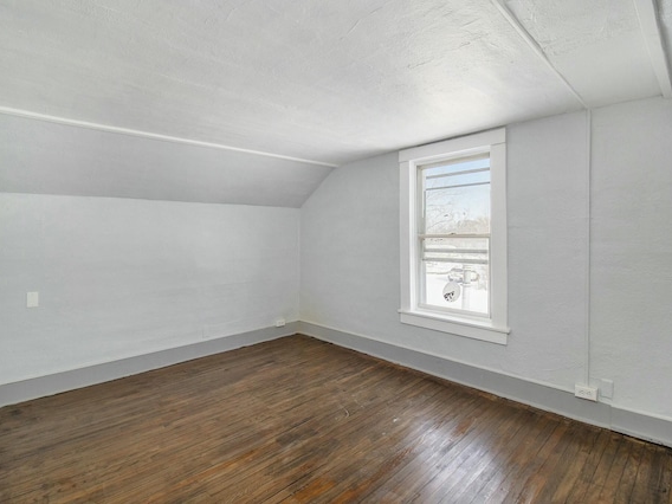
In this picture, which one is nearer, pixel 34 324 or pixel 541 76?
pixel 541 76

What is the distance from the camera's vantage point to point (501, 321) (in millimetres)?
3110

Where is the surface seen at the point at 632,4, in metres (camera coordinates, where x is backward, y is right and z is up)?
(-1.41, 1.15, 0.97)

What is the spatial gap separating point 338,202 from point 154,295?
2386 millimetres

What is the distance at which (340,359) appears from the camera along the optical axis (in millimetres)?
4064

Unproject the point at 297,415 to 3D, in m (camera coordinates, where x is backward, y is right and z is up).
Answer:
(-2.80, -0.30, -1.29)

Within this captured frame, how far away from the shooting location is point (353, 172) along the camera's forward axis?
4.34 metres

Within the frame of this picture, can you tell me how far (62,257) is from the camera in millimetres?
3214

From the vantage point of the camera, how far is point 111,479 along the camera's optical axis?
2.05 meters

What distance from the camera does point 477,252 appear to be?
3399 mm

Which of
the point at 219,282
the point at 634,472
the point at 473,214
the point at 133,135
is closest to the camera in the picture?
the point at 634,472

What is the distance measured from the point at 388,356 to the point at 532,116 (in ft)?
8.81

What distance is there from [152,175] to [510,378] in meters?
3.73

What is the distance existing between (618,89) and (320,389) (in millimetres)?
3144

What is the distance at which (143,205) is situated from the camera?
12.2 ft

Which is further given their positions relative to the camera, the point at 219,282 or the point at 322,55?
the point at 219,282

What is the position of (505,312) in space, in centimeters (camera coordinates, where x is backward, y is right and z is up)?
(-308, 145, -52)

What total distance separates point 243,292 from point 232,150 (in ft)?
6.16

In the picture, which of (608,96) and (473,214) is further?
(473,214)

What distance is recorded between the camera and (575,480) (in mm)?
2072

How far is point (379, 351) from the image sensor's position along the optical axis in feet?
13.4

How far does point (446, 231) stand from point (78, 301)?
11.9 ft

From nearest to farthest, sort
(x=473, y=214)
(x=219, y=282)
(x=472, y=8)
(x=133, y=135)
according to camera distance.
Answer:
1. (x=472, y=8)
2. (x=133, y=135)
3. (x=473, y=214)
4. (x=219, y=282)
